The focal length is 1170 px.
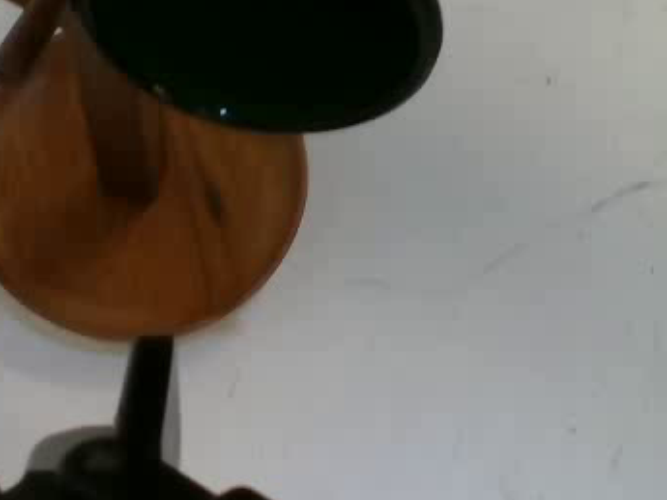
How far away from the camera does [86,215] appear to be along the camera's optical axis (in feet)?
1.585

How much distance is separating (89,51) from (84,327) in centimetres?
14.7

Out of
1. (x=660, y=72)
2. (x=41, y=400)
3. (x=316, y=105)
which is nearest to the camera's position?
(x=316, y=105)

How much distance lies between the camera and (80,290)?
18.68 inches

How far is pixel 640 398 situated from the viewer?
19.19 inches

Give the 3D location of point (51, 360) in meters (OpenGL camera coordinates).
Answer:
(-0.115, -0.045, -0.475)

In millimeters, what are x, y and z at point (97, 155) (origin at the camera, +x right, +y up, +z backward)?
(-92, 37, -449)

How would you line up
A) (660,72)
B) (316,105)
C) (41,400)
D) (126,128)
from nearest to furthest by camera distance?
1. (316,105)
2. (126,128)
3. (41,400)
4. (660,72)

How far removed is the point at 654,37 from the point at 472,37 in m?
0.081

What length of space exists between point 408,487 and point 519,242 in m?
0.114

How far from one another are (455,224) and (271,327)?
0.091 m

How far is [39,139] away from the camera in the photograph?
1.608 ft

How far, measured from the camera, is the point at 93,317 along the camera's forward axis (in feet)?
1.550

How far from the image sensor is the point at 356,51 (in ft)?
0.959

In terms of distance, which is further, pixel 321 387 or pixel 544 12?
pixel 544 12

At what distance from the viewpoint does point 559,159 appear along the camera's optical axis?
51.9 cm

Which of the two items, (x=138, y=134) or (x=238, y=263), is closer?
(x=138, y=134)

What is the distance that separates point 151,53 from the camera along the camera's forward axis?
0.303 metres

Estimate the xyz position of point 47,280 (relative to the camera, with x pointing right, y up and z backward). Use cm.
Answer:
(-11.7, -1.3, -47.3)

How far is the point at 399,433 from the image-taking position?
0.475 m

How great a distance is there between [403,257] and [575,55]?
127mm

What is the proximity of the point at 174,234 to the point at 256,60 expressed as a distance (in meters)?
0.192
